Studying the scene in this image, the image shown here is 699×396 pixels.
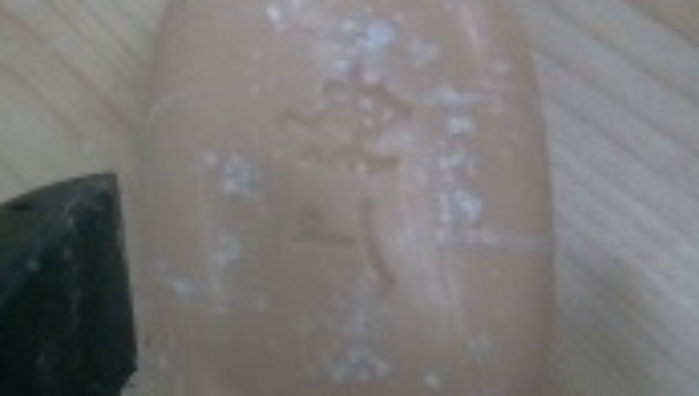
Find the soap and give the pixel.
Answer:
[341, 212]

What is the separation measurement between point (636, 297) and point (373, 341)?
5.0cm

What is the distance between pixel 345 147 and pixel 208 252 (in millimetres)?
22

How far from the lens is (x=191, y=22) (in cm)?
12.3

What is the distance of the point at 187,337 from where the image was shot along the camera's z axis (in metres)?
0.12

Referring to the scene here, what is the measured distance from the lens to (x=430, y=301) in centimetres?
11.3

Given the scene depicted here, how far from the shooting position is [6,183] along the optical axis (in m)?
0.14

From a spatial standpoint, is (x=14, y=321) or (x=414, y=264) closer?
(x=14, y=321)

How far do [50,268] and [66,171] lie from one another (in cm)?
6.7

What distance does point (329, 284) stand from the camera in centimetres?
11.4

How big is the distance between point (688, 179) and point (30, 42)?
111 mm

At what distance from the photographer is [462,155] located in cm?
11.6

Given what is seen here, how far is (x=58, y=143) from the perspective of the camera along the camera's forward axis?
14.6 cm

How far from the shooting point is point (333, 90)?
0.12 m

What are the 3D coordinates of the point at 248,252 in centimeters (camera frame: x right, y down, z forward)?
(-1.3, 0.7, 11.5)

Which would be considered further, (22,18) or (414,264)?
(22,18)

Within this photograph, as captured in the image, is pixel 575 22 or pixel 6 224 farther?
pixel 575 22

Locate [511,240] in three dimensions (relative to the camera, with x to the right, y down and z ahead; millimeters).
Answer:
(22, 6, 116)
